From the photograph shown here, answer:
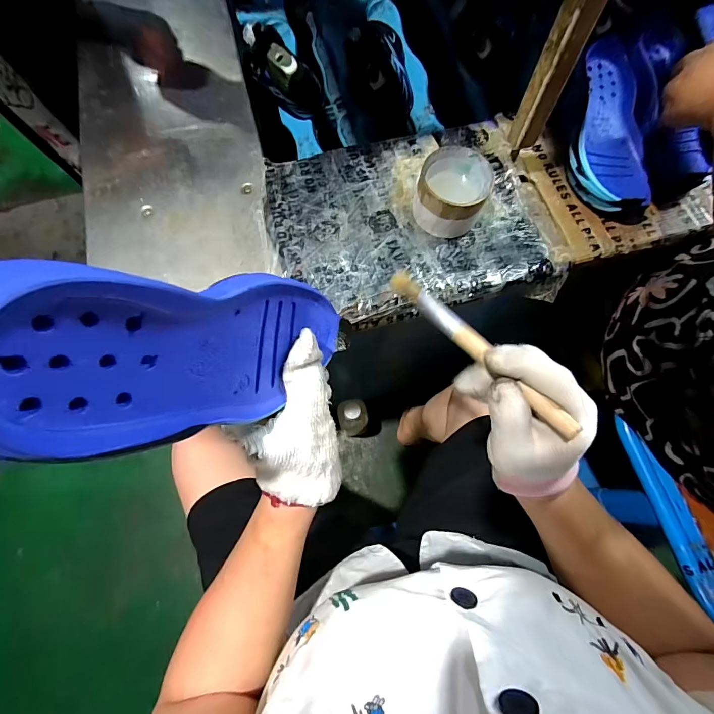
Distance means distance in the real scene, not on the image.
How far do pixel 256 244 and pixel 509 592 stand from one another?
16.29 inches

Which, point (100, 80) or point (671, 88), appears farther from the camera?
point (100, 80)

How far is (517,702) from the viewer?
6.76 inches

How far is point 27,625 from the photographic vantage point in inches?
35.01

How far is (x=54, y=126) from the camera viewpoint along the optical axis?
2.164 ft

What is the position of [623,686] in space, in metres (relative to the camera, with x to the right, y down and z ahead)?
(0.141, 0.174, 0.197)

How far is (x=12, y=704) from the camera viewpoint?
853mm

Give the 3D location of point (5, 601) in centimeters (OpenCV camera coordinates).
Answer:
(-83.1, 57.8, 88.4)

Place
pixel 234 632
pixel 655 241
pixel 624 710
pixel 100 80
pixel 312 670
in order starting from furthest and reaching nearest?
1. pixel 100 80
2. pixel 655 241
3. pixel 234 632
4. pixel 312 670
5. pixel 624 710

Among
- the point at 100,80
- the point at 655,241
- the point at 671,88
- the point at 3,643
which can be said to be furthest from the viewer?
the point at 3,643

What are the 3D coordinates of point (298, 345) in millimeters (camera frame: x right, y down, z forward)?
(-38, -8, 241)

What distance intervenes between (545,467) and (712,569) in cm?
37.6

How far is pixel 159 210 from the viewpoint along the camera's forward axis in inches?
18.03

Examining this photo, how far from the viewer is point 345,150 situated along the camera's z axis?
48.0 cm

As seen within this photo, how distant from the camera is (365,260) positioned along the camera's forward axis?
1.405 feet

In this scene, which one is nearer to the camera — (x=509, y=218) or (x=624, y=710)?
(x=624, y=710)

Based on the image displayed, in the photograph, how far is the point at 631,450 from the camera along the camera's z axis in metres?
0.486

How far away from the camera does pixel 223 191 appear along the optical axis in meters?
0.466

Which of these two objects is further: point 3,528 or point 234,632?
point 3,528

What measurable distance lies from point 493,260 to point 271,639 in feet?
1.366

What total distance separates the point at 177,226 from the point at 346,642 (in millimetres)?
450

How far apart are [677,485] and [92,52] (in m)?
0.964

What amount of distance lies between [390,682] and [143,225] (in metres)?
0.497
